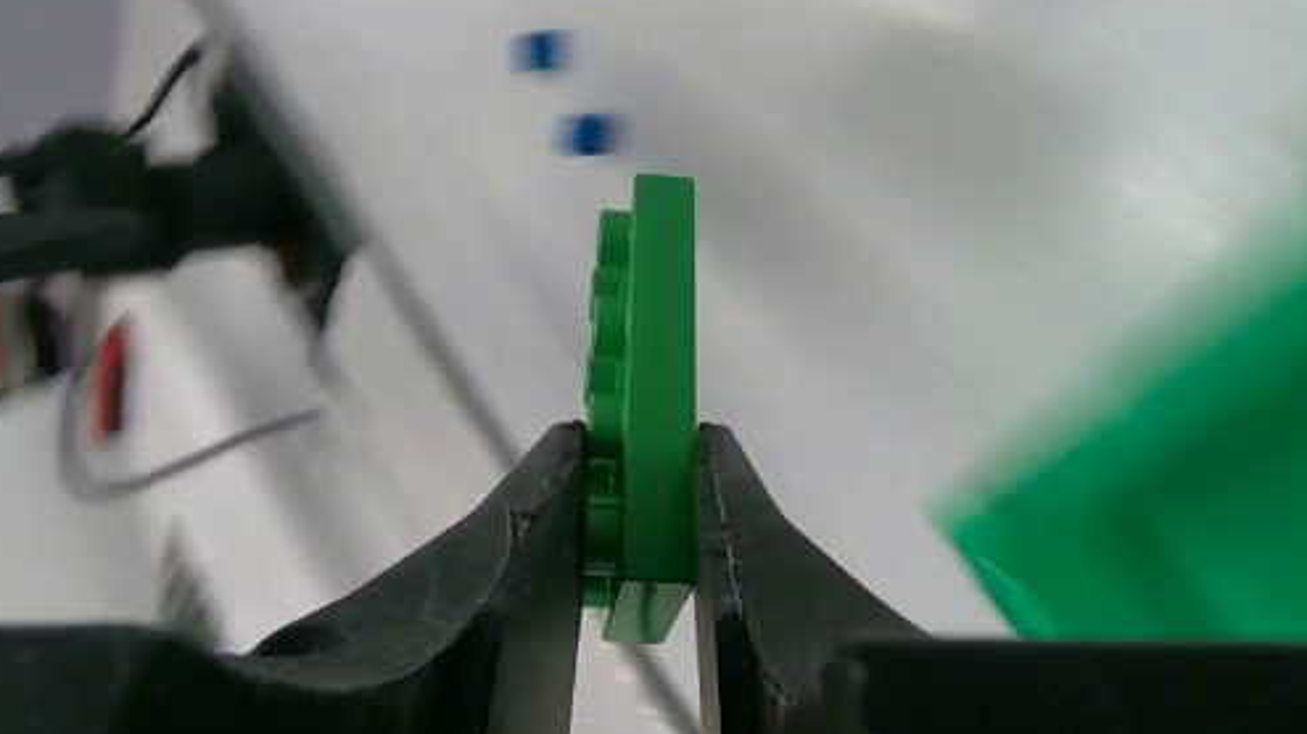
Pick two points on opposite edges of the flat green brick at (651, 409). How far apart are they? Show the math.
Physical span ≈ 1.5 cm
Opposite edges: (587, 409), (695, 409)
Span in pixels = 695 − 587 = 108 px
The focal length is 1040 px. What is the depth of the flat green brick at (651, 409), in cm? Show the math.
Depth = focal length × physical span ÷ span in pixels = 1040 × 1.5 ÷ 108 = 14.4 cm
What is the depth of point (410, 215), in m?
0.54
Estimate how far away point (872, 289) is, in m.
0.33
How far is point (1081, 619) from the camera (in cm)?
25.5
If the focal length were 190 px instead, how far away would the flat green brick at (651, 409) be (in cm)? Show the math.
Depth = focal length × physical span ÷ span in pixels = 190 × 1.5 ÷ 108 = 2.6 cm
